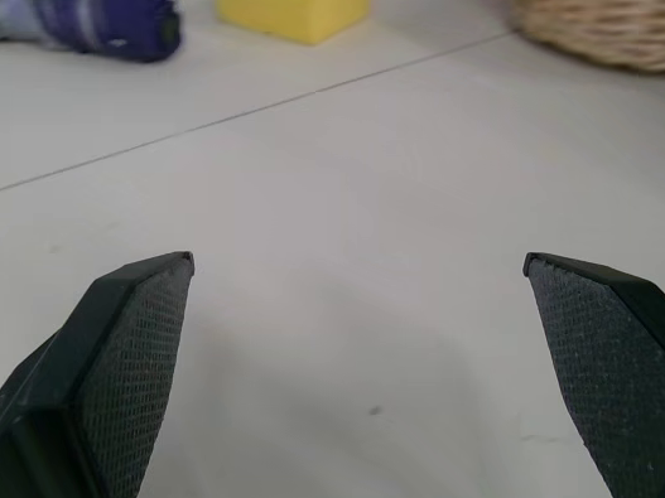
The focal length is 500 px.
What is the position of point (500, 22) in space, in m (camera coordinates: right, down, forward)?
(0.148, -0.201, 0.436)

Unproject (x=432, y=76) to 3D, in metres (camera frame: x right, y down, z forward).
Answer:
(0.068, -0.118, 0.338)

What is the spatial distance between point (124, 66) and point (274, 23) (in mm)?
118

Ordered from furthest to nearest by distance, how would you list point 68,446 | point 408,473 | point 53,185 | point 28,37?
point 28,37, point 53,185, point 408,473, point 68,446

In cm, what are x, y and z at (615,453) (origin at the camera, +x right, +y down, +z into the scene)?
(4.2, 3.1, 7.6)

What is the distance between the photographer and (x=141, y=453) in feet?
0.25

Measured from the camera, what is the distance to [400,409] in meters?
0.14

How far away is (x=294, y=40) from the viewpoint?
37.5 centimetres

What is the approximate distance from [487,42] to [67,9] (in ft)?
1.02

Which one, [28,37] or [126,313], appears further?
[28,37]

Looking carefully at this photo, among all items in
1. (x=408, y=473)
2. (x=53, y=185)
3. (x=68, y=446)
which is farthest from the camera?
(x=53, y=185)

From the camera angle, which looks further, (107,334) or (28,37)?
(28,37)

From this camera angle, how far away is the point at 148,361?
3.12 inches

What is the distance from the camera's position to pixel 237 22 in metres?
0.39

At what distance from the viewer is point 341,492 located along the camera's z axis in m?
0.13

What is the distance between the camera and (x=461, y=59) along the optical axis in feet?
1.20

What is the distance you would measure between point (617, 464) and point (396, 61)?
0.32 meters

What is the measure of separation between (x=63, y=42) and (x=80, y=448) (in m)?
0.35

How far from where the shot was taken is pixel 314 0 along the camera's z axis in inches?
13.91

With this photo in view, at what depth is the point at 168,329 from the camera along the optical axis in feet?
0.29

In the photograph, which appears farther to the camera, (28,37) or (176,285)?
(28,37)

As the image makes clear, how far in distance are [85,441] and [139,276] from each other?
2.7 centimetres
